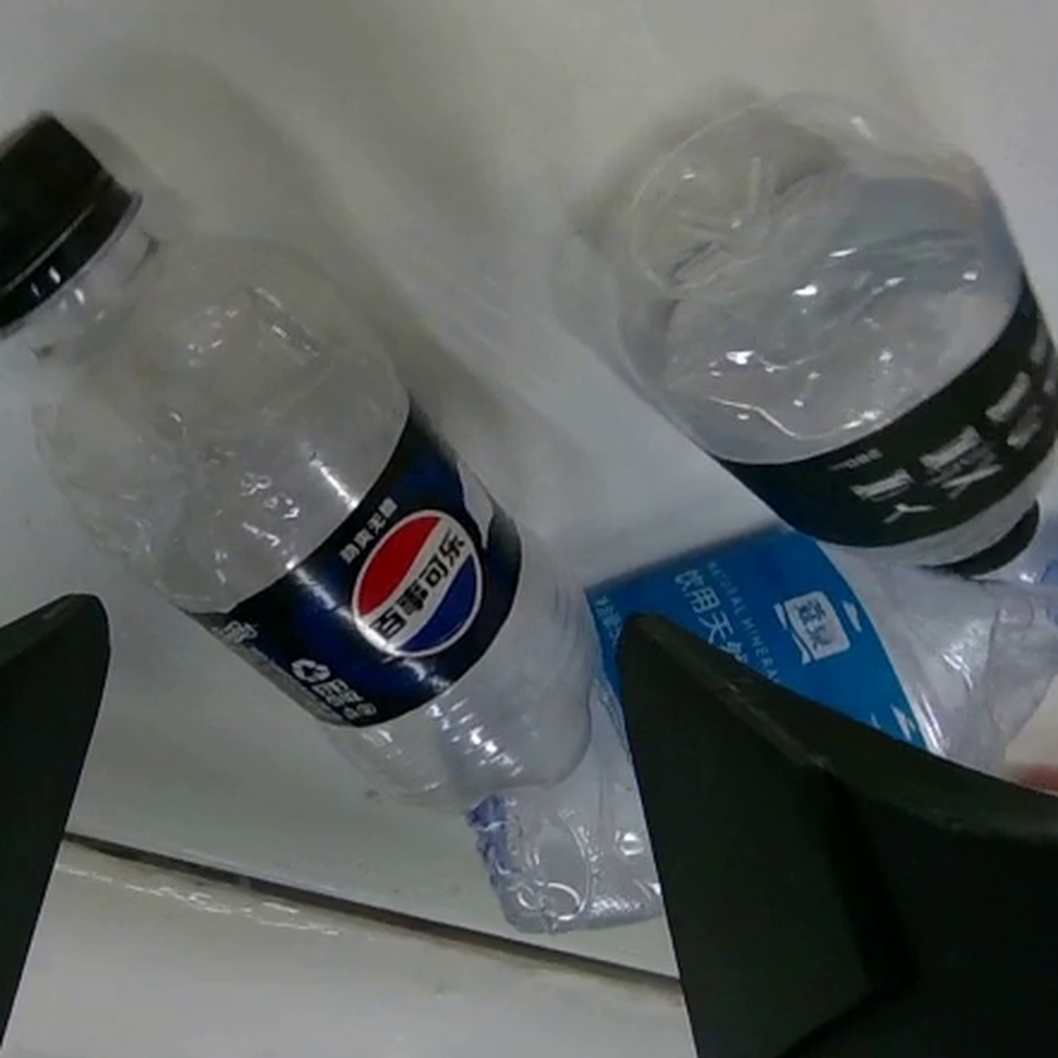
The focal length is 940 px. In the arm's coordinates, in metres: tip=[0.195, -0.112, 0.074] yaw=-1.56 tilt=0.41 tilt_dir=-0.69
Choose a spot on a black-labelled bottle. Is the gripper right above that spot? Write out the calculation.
Black-labelled bottle: at (233, 439)
Spot straight below the gripper: (343, 587)
Error right in the picture ~ -0.015 m
Error up in the picture ~ 0.024 m
Picture right, in the arm's axes = (cos(yaw), sin(yaw)) = (cos(-1.56), sin(-1.56)) = (0.011, -1.000)
Picture up, in the arm's axes = (-sin(yaw), cos(yaw)) = (1.000, 0.011)
Move = error right * picture right + error up * picture up = -0.015 * (0.011, -1.000) + 0.024 * (1.000, 0.011) = (0.024, 0.015) m
Target = tip + move = (0.195, -0.112) + (0.024, 0.015) = (0.219, -0.097) m
Length of the move = sqrt(0.024**2 + 0.015**2) = 0.028 m
Lined up (within 0.02 m)? 0.028 >= 0.02, so no
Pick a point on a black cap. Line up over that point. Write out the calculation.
Black cap: at (37, 209)
Spot straight below the gripper: (343, 587)
Error right in the picture ~ -0.038 m
Error up in the picture ~ 0.058 m
Picture right, in the arm's axes = (cos(yaw), sin(yaw)) = (cos(-1.56), sin(-1.56)) = (0.011, -1.000)
Picture up, in the arm's axes = (-sin(yaw), cos(yaw)) = (1.000, 0.011)
Move = error right * picture right + error up * picture up = -0.038 * (0.011, -1.000) + 0.058 * (1.000, 0.011) = (0.058, 0.039) m
Target = tip + move = (0.195, -0.112) + (0.058, 0.039) = (0.253, -0.073) m
Length of the move = sqrt(0.058**2 + 0.039**2) = 0.070 m
Lined up before the move (within 0.02 m)? 0.070 >= 0.02, so no
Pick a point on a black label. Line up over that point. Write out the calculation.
Black label: at (386, 616)
Spot straight below the gripper: (343, 587)
Error right in the picture ~ 0.008 m
Error up in the picture ~ -0.007 m
Picture right, in the arm's axes = (cos(yaw), sin(yaw)) = (cos(-1.56), sin(-1.56)) = (0.011, -1.000)
Picture up, in the arm's axes = (-sin(yaw), cos(yaw)) = (1.000, 0.011)
Move = error right * picture right + error up * picture up = 0.008 * (0.011, -1.000) + (-0.007) * (1.000, 0.011) = (-0.007, -0.008) m
Target = tip + move = (0.195, -0.112) + (-0.007, -0.008) = (0.188, -0.120) m
Length of the move = sqrt((-0.007)**2 + (-0.008)**2) = 0.011 m
Lined up before the move (within 0.02 m)? 0.011 < 0.02, so yes
